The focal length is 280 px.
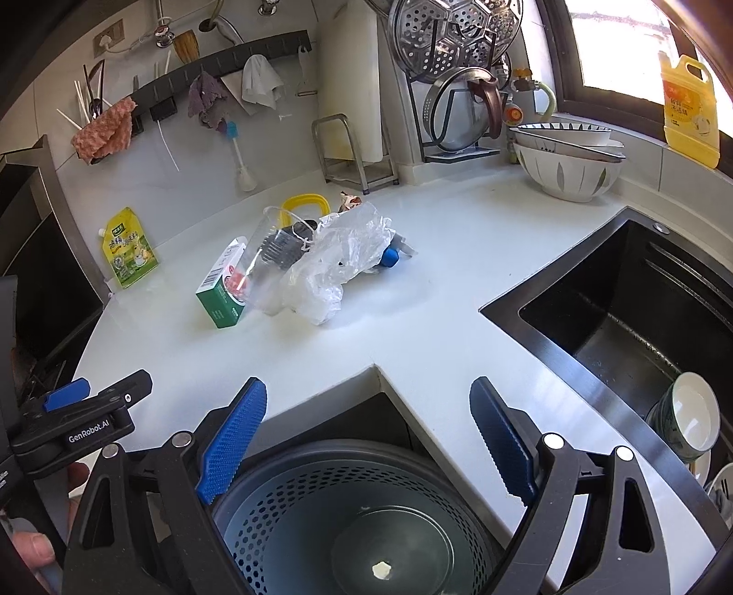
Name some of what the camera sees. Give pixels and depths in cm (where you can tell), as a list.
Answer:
- black sink [632, 316]
- yellow seasoning pouch [131, 250]: 49.2 cm
- blue cap [391, 257]
- yellow ring [303, 200]
- yellow detergent bottle [692, 110]
- crumpled clear plastic bag [339, 261]

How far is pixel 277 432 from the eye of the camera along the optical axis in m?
0.197

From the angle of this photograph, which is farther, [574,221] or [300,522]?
[574,221]

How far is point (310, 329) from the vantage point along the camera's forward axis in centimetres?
24.8

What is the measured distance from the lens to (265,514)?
229 mm

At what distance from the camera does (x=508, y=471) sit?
0.237 feet

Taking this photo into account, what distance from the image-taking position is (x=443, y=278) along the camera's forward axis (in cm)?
26.2

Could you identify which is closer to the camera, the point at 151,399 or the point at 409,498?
the point at 151,399

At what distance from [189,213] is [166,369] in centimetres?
47.9

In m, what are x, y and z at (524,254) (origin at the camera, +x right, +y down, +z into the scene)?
(0.169, -0.063, 0.267)

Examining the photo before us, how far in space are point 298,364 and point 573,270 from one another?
11.12 inches

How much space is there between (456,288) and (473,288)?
15 millimetres

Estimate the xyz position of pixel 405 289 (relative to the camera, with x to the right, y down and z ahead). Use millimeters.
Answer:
(34, -21, 261)

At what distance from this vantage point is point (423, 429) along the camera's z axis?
159 mm

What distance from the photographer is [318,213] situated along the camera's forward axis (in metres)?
0.484

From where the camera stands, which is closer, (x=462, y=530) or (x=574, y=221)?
(x=462, y=530)

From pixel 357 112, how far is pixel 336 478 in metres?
0.538

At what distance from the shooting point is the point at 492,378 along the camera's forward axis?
171mm
